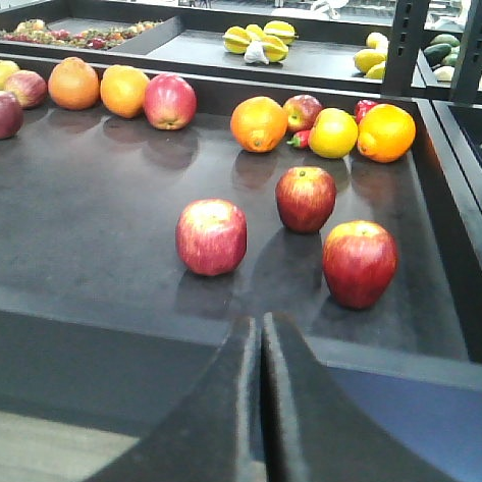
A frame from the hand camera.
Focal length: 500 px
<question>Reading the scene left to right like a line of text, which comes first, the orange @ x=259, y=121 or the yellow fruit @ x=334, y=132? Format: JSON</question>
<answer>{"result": "the orange"}</answer>
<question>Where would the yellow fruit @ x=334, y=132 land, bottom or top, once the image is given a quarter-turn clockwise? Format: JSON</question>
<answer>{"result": "bottom"}</answer>
